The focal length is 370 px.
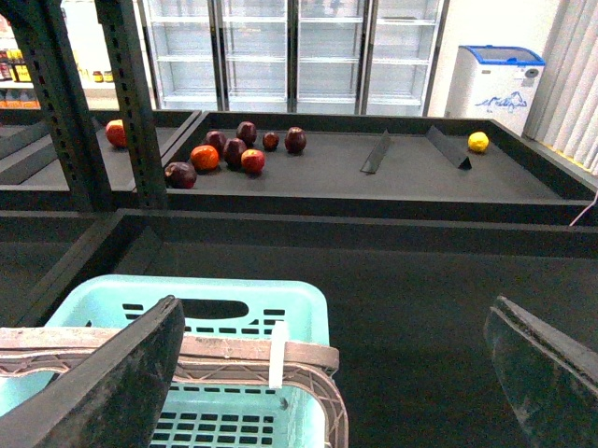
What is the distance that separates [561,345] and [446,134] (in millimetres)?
1560

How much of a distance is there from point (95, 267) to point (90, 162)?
0.829 feet

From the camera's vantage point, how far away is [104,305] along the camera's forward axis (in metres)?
0.421

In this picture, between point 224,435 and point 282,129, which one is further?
point 282,129

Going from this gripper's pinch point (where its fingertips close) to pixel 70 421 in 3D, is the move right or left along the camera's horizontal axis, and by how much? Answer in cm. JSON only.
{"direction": "left", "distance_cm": 4.5}

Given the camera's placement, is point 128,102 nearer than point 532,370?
No

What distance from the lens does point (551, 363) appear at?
0.076m

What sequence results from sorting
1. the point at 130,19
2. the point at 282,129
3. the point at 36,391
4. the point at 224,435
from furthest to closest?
1. the point at 282,129
2. the point at 130,19
3. the point at 224,435
4. the point at 36,391

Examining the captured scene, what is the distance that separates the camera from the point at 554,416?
0.076 m

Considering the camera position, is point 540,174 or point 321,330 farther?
point 540,174

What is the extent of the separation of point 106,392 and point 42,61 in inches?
31.34

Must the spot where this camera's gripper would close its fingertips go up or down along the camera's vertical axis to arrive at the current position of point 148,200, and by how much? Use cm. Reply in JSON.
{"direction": "up", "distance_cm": 8.2}

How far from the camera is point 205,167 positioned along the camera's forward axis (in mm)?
1177

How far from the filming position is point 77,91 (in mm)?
733

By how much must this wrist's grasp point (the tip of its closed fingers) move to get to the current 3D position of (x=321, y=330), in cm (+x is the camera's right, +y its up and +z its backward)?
(1.3, -7.8, -25.8)

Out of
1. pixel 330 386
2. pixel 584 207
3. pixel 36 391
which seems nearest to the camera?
pixel 330 386

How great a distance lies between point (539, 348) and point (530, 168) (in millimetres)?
1330

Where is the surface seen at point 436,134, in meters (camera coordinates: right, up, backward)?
(0.527, 0.356, -1.420)

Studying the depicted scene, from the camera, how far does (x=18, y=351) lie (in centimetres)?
20.3

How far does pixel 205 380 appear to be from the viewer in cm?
20.1

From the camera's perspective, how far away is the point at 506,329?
0.294ft

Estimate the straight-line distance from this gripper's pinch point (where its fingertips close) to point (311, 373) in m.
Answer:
0.112

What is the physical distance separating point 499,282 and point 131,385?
0.785 meters

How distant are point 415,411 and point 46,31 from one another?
0.859 metres

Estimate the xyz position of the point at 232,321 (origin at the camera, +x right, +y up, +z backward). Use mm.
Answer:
(-78, -109, -433)

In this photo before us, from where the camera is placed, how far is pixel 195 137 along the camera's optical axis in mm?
1328

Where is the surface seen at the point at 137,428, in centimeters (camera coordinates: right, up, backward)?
(-3.4, -4.3, -7.8)
